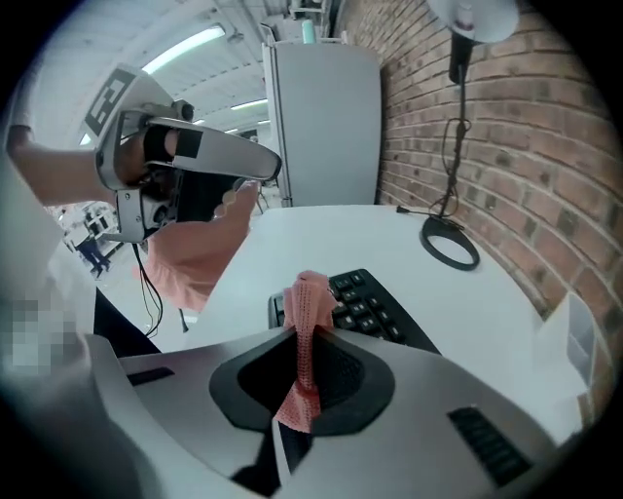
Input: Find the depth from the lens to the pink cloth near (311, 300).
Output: 9.9 cm
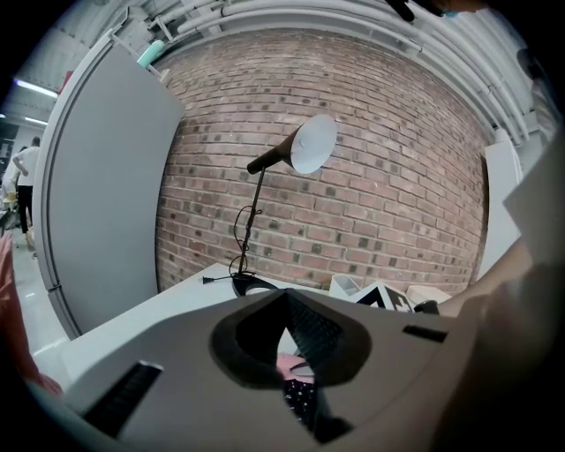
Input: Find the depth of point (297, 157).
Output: 33.9 cm
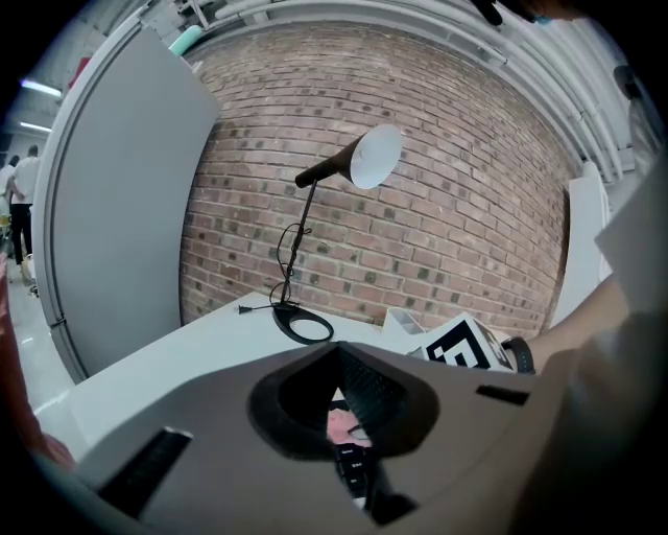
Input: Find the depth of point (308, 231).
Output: 53.9 cm
